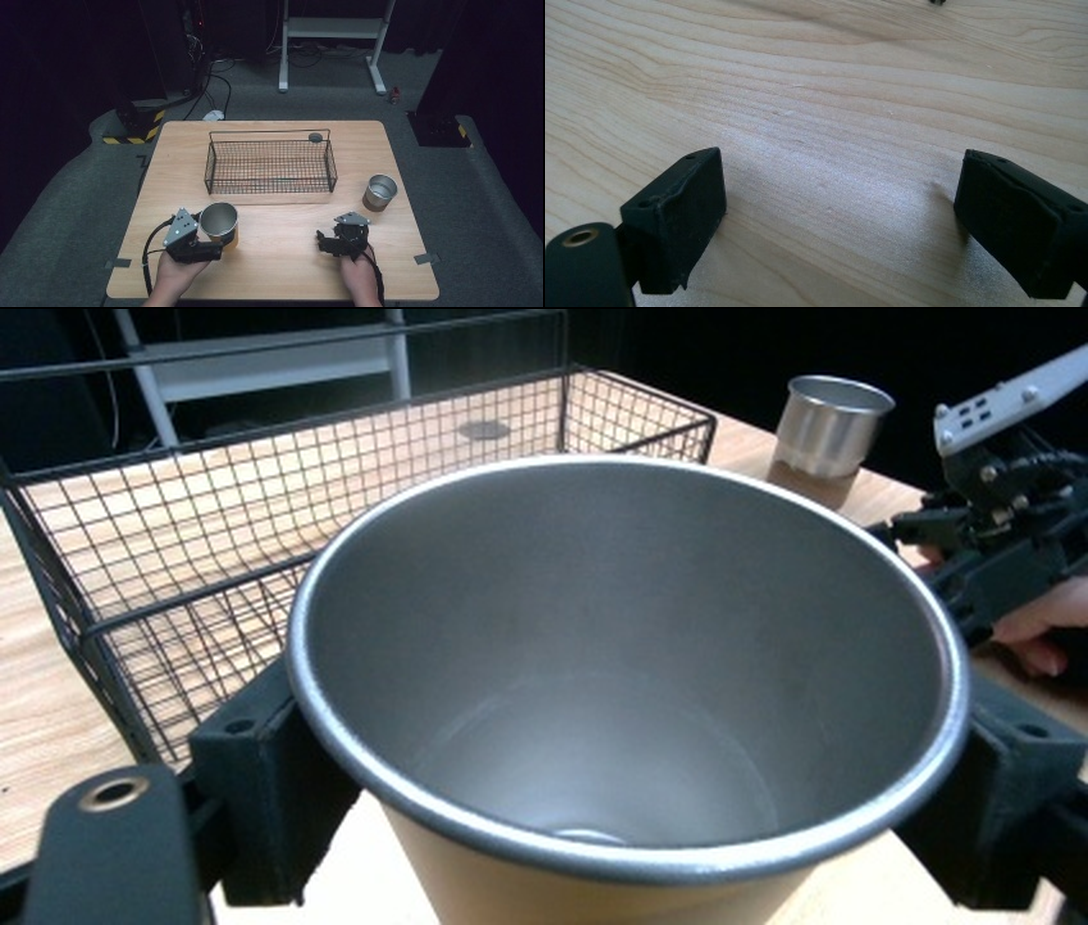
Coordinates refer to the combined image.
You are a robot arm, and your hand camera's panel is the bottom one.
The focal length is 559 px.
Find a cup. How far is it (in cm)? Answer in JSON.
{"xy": [617, 695], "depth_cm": 12.9}
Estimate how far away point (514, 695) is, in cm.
12.6
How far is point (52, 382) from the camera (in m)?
1.232
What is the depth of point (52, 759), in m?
0.231
